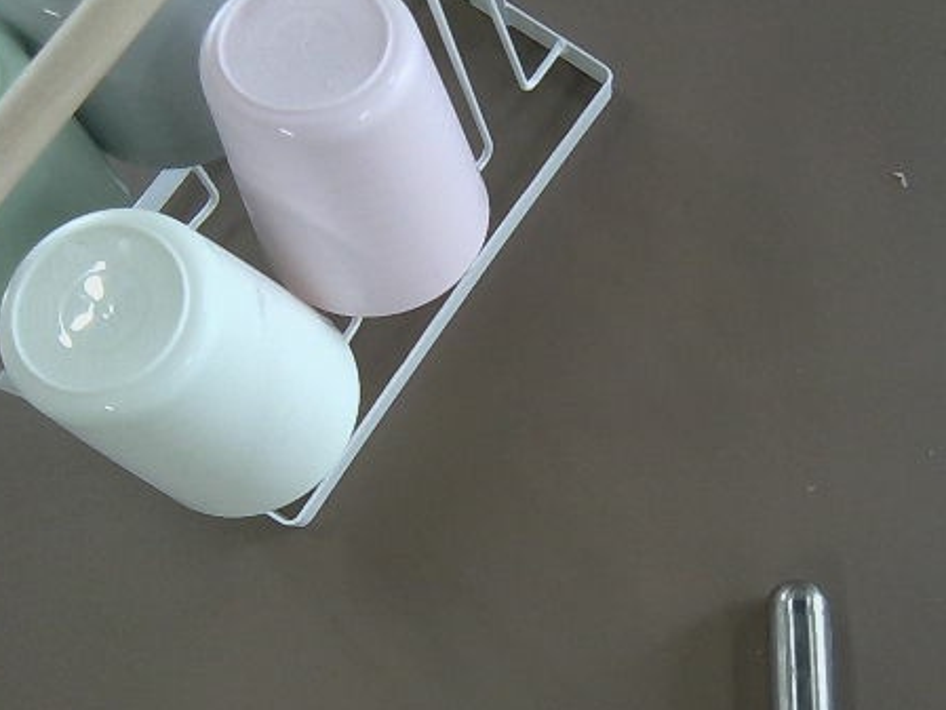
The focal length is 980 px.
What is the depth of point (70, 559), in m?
0.393
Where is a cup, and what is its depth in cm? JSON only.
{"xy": [173, 357], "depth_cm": 23.8}
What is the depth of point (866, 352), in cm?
40.8
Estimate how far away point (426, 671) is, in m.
0.387
